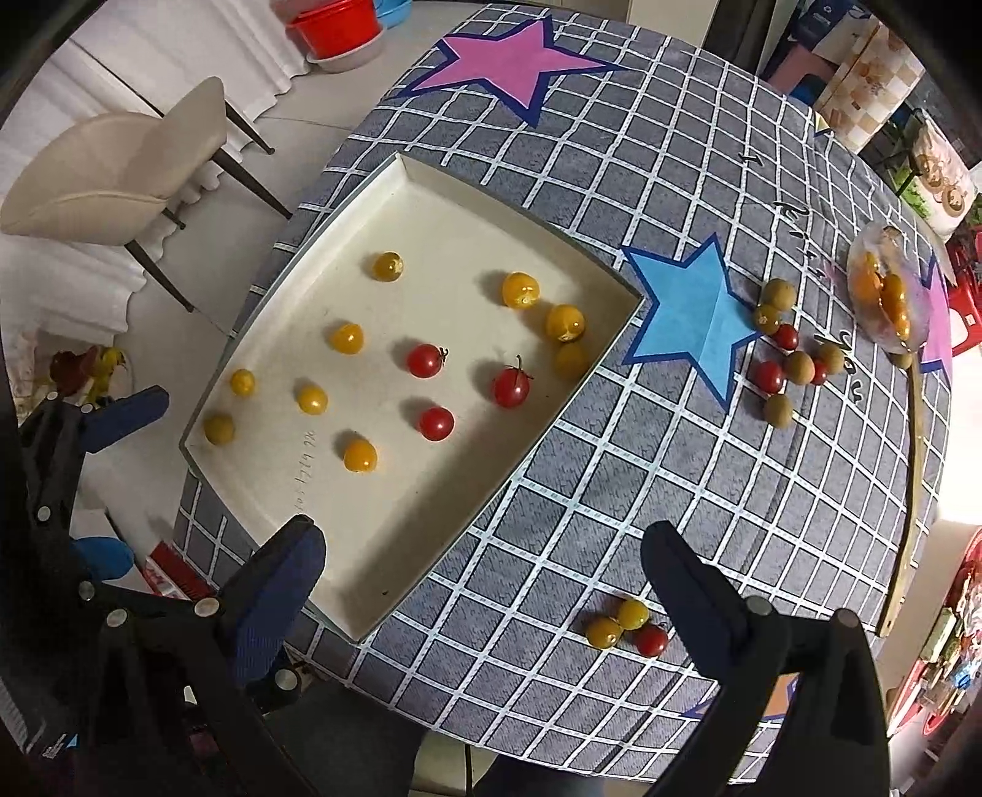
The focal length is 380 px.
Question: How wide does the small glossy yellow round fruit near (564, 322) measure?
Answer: It's about 25mm across.

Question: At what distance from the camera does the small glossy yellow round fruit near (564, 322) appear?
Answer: It's about 220mm away.

